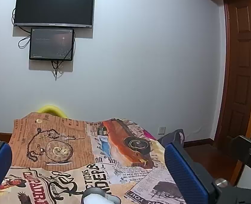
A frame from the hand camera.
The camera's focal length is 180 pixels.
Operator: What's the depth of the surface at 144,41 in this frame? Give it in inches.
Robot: Around 70.7 in.
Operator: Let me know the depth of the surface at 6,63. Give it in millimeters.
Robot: Maybe 1408 mm.
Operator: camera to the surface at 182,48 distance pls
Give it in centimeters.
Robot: 194.9 cm, roughly.
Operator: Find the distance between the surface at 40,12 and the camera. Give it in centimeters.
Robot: Maybe 136.3 cm.
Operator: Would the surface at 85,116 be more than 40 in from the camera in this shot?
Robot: Yes.
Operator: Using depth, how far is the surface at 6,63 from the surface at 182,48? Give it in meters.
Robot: approx 1.841 m
